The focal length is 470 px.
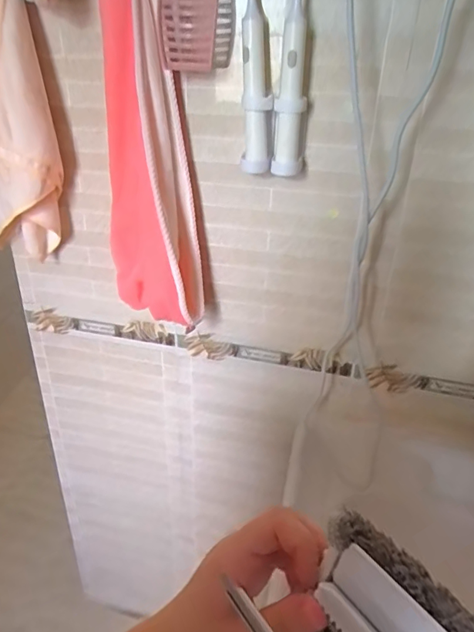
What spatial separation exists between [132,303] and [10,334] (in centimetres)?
129.6

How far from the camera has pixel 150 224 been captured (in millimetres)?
632

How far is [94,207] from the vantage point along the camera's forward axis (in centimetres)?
70.9

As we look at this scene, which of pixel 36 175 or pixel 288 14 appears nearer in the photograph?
pixel 288 14

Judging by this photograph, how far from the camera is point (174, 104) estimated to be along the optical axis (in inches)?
22.98

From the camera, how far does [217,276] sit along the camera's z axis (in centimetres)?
72.8

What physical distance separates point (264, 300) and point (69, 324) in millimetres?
375

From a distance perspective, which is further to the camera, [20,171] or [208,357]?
[208,357]

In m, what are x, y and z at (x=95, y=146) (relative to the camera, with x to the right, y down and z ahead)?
(-0.211, -0.253, 0.661)

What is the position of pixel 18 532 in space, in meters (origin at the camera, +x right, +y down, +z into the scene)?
(-0.698, 0.682, 1.549)

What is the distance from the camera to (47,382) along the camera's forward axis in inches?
37.44

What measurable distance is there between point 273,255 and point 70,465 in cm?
66.7

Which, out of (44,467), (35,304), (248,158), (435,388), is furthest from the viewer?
(44,467)

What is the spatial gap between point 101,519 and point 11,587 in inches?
25.28

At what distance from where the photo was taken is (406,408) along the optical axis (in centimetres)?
77.7

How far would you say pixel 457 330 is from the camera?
687 millimetres

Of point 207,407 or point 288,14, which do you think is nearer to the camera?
point 288,14

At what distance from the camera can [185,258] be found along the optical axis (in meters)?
0.665

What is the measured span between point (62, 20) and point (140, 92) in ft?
0.430

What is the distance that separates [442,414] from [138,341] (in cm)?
51.7

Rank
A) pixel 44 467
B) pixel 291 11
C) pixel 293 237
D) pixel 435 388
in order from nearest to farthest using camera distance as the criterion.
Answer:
pixel 291 11
pixel 293 237
pixel 435 388
pixel 44 467

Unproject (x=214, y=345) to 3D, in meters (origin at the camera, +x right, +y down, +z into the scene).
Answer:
(-0.040, 0.047, 0.804)

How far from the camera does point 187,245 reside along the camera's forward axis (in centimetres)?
66.0
